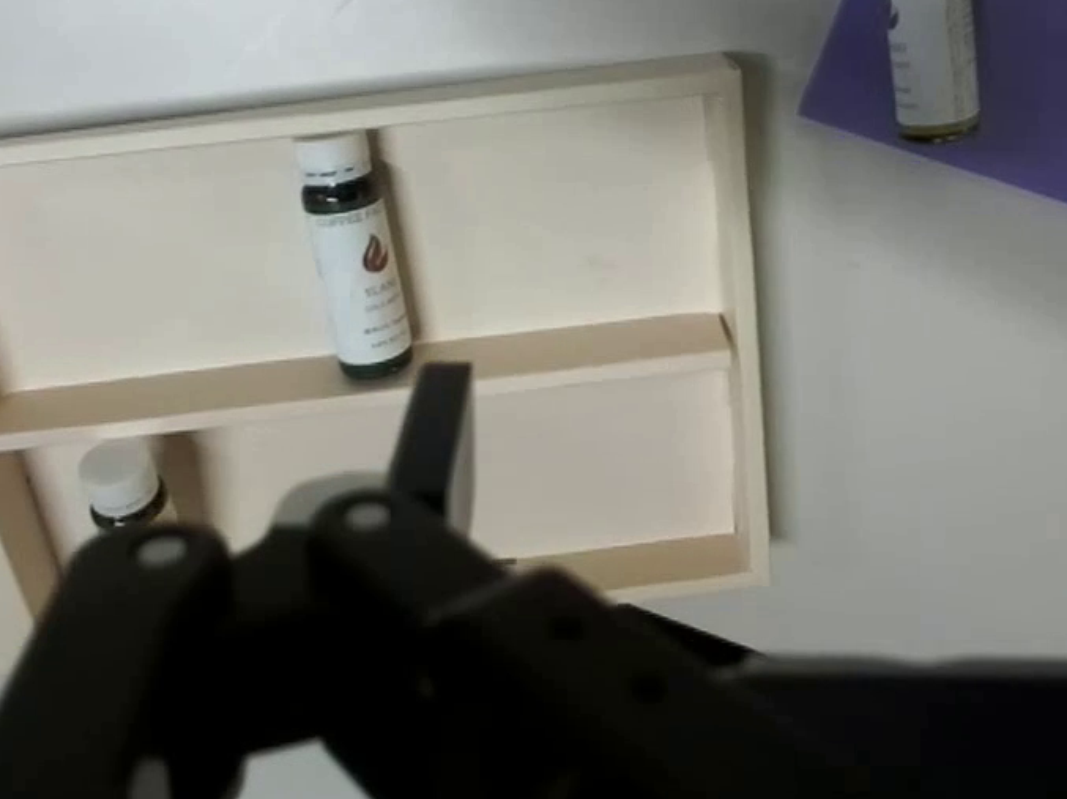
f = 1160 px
how wide is the bottle at pixel 339,182, more than 10 millimetres?
(1) Yes (2) No
1
How much does the bottle at pixel 339,182 measure along its longest side?
(1) 39 millimetres (2) 77 millimetres (3) 152 millimetres (4) 20 millimetres
2
What is the distance between the camera and the bottle at pixel 339,182?
(1) 109 millimetres (2) 602 millimetres (3) 192 millimetres (4) 340 millimetres
4
